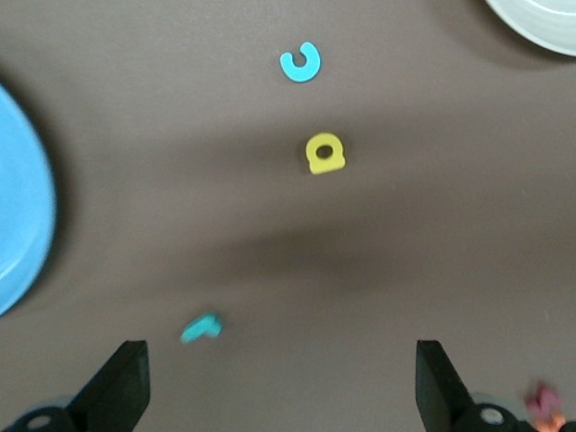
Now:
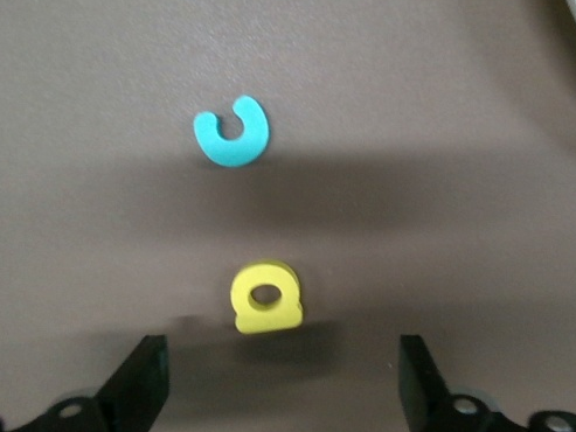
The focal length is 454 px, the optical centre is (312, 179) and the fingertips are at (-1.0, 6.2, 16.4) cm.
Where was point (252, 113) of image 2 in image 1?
[311, 51]
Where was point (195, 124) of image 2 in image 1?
[281, 60]
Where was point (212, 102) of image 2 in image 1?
[287, 46]
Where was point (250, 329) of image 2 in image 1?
[317, 171]
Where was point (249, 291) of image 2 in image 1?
[315, 150]
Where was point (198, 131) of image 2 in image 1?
[282, 64]
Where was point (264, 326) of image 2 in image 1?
[325, 169]
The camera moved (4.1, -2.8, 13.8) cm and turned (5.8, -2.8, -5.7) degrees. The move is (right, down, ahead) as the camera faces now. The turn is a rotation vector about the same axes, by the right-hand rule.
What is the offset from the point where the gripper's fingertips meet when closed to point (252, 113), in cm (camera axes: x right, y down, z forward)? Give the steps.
Match in image 1: (311, 51)
Lens distortion: small
With the camera's turn undone = (311, 51) rotated by (-5.8, 2.8, 5.7) degrees = (343, 101)
Disparity in x = 343 − 252 = 91 px
Pixels from centre = 343 − 312 = 31 px
Depth = (focal length × move right − pixels from centre × move ahead) / disparity = (454 × 4.1 − 31 × 13.8) / 91 = (1861.4 − 427.8) / 91 = 1433.6 / 91 = 15.8 cm
Right of the camera = (x − centre x) × depth / focal length = (252 − 312) × 15.8 / 454 = -2.1 cm
Down from the camera = (y − centre y) × depth / focal length = (113 − 179) × 15.8 / 454 = -2.3 cm
Offset = (right, down, depth) − fingertips = (-2.1, -2.3, 15.8) − (-1.0, 6.2, 16.4) = (-1.1, -8.5, -0.6) cm
Would closing now pinch that exact spot? no
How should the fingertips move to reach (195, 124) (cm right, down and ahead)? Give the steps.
Match in image 1: (281, 60)
Lens distortion: small
With the camera's turn undone = (281, 60) rotated by (-5.8, 2.8, 5.7) degrees = (313, 107)
Disparity in x = 313 − 195 = 118 px
Pixels from centre = 313 − 312 = 1 px
Depth = (focal length × move right − pixels from centre × move ahead) / disparity = (454 × 4.1 − 1 × 13.8) / 118 = (1861.4 − 13.8) / 118 = 1847.6 / 118 = 15.7 cm
Right of the camera = (x − centre x) × depth / focal length = (195 − 312) × 15.7 / 454 = -4.0 cm
Down from the camera = (y − centre y) × depth / focal length = (124 − 179) × 15.7 / 454 = -1.9 cm
Offset = (right, down, depth) − fingertips = (-4.0, -1.9, 15.7) − (-1.0, 6.2, 16.4) = (-3.0, -8.1, -0.7) cm
Would closing now pinch that exact spot? no
